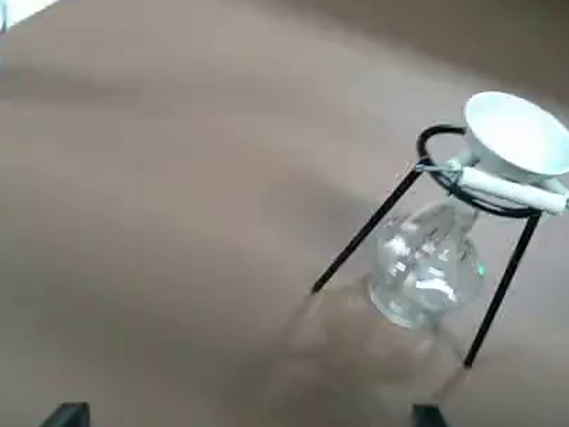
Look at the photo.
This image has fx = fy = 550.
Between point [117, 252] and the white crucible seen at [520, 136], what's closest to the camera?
the white crucible seen at [520, 136]
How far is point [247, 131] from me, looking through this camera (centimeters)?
50.4 cm
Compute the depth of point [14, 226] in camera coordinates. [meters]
0.352 m
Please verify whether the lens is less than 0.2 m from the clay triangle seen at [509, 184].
nope
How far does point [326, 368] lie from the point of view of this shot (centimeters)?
33.8 cm
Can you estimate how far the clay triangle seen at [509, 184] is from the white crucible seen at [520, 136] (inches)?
1.2 in
